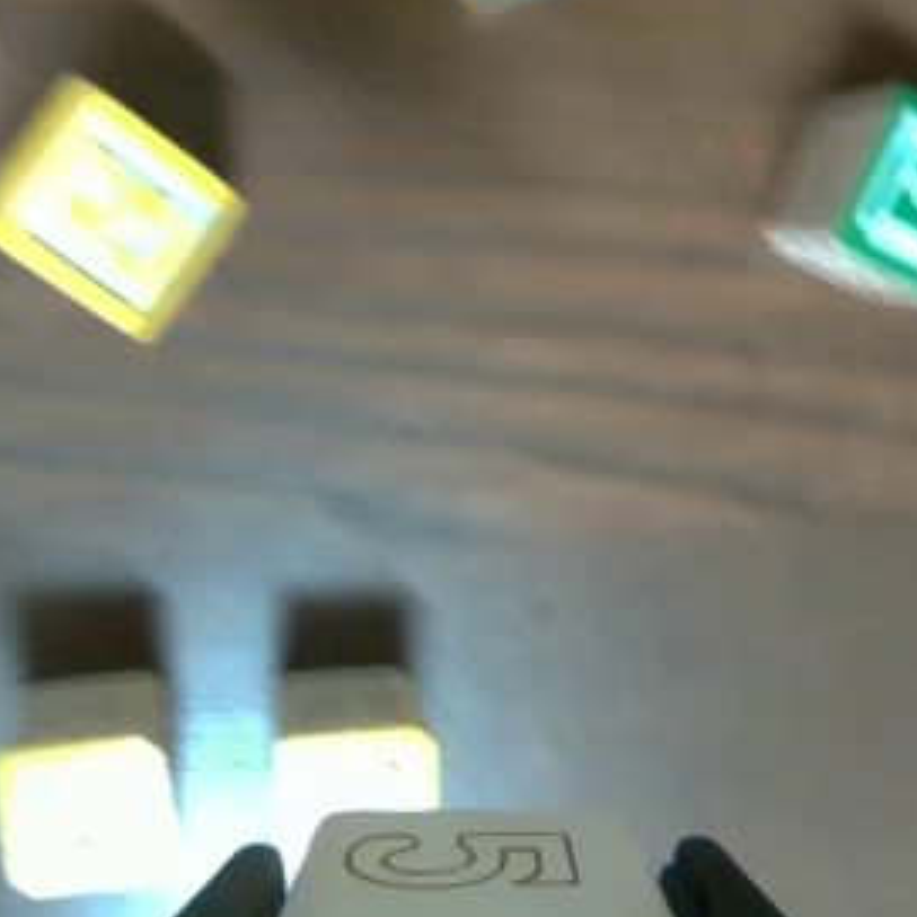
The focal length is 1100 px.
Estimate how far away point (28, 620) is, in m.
0.224
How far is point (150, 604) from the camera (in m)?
0.228
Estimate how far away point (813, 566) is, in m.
0.257
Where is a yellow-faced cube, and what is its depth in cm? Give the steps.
Position in the image: (106, 211)
Edges: (58, 285), (159, 137)
Span in the image = √((159 - 58)² + (285 - 137)²) = 179 px
Real span ≈ 2.9 cm
Distance from the camera = focal length · real span / span in the image = 1100 · 2.9 / 179 = 17.8 cm
